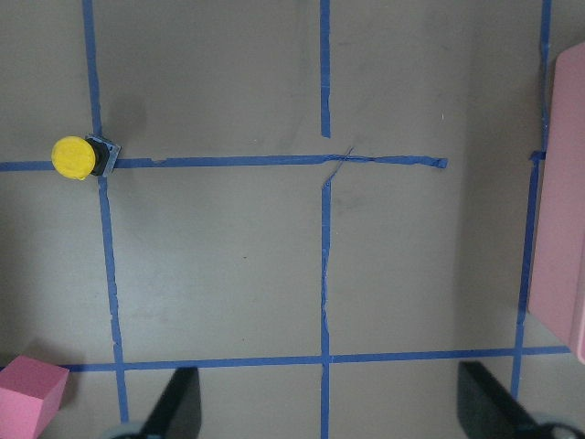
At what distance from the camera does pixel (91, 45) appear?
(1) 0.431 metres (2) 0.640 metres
1

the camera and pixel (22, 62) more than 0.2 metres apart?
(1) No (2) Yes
2

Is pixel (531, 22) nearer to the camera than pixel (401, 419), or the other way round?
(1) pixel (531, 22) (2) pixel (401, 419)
1

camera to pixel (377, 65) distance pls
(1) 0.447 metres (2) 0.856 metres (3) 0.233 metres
1

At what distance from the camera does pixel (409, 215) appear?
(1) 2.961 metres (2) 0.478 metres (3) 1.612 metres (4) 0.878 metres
2

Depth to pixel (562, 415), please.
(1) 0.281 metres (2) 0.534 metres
2

